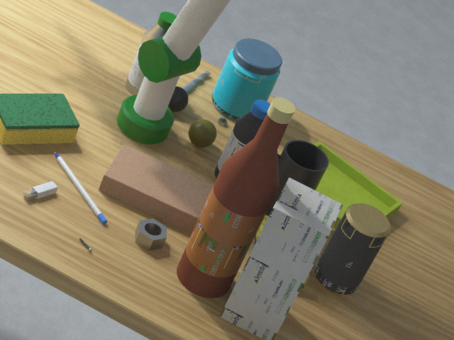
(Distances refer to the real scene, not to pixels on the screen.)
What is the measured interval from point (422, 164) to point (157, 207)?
85.63 inches

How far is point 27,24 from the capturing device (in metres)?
2.057

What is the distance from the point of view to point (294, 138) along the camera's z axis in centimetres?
206.9

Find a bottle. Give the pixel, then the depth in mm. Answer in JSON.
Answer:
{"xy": [235, 209], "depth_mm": 1623}

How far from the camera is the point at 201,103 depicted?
205.6cm

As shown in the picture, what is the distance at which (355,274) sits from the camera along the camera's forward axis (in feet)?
5.859

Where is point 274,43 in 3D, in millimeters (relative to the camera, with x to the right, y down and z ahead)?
(151, -400, 4103)

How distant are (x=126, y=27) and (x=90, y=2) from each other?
0.261 ft

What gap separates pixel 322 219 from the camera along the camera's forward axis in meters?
1.596

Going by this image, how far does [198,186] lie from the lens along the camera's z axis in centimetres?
184.2

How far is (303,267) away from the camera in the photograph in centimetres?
161.3

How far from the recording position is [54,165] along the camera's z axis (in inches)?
71.52

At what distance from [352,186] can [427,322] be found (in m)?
0.279

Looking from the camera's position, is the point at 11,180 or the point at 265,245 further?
the point at 11,180

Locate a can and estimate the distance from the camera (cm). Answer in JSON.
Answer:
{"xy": [352, 248], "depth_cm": 175.9}

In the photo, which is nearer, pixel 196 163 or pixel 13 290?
pixel 196 163

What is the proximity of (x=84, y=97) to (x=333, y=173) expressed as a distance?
40.5 cm

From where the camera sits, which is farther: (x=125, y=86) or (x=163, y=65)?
(x=125, y=86)

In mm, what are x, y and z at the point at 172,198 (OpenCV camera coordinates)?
(-76, 40, 1802)
